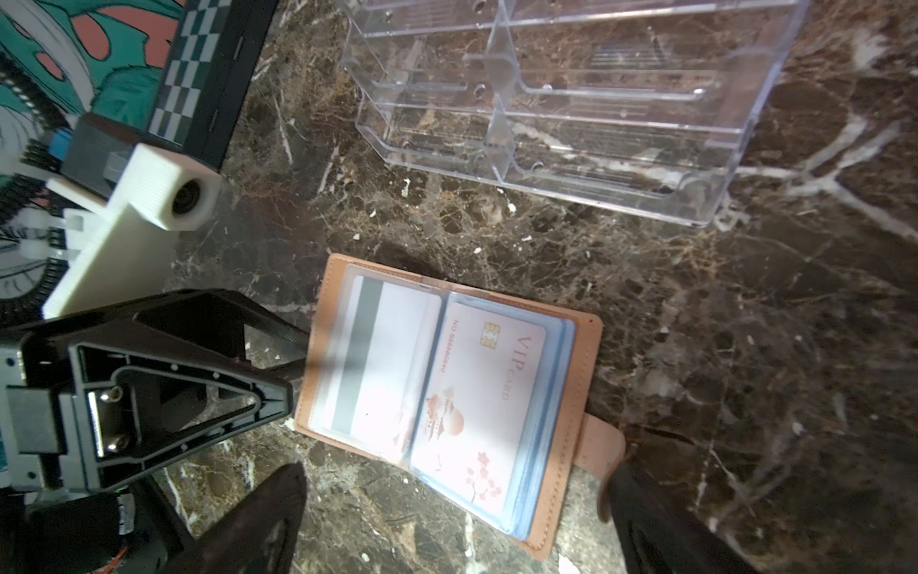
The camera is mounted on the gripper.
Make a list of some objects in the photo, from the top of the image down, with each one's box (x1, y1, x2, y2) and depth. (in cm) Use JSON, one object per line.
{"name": "clear acrylic organizer", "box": [343, 0, 807, 226], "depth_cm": 15.2}
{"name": "brown card holder wallet", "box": [295, 254, 625, 560], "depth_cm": 14.4}
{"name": "white VIP card", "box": [411, 303, 546, 517], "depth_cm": 16.4}

